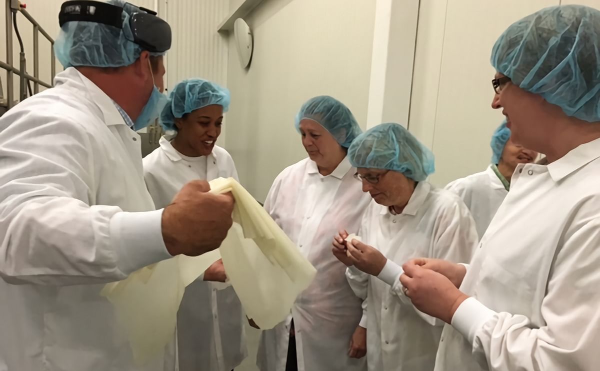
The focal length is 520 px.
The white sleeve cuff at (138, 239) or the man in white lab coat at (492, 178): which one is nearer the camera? The white sleeve cuff is closer.
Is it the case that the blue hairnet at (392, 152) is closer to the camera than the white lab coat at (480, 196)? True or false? True
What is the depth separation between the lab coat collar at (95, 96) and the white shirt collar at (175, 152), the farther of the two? It's 65.8 cm deeper.
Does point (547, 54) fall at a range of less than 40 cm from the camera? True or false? False
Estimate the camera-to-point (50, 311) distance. Point (50, 311) sits about 106.4 cm away.
